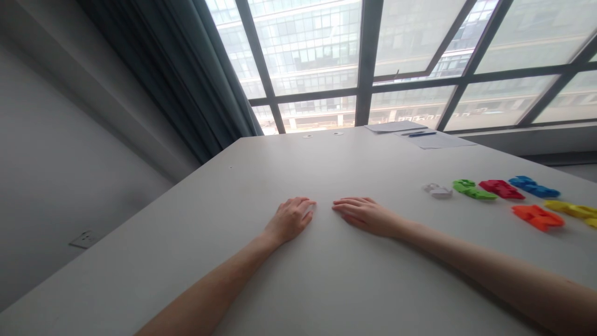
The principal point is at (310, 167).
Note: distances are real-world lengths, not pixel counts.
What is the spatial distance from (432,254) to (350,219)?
5.59 inches

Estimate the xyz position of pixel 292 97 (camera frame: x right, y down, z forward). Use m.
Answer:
(-0.157, -0.793, 1.242)

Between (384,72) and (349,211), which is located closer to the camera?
(349,211)

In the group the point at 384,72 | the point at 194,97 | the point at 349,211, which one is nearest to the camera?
the point at 349,211

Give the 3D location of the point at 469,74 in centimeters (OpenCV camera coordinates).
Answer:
(122.8, -95.4, 112.2)

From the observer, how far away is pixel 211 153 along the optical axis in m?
1.331

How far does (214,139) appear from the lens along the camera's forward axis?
1265 millimetres

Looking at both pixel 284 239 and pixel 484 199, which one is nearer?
pixel 284 239

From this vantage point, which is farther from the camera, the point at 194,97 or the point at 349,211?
the point at 194,97

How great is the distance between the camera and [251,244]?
0.262 meters

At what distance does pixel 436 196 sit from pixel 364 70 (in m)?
1.312

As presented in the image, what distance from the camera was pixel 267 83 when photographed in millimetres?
1178

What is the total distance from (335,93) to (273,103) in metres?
0.547

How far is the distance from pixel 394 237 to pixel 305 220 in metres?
0.176

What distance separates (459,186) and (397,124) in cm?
72.0

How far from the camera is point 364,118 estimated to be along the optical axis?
1363mm

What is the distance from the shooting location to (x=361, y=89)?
1.180 meters

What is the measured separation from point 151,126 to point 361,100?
160.6 centimetres

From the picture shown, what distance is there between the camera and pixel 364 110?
1.294m

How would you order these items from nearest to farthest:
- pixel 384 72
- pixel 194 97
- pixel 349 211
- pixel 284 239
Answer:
1. pixel 284 239
2. pixel 349 211
3. pixel 194 97
4. pixel 384 72

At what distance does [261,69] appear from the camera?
1.094 m

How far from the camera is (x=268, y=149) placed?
102.9 cm

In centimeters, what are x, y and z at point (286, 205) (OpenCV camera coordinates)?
(-5.7, 11.9, 35.1)
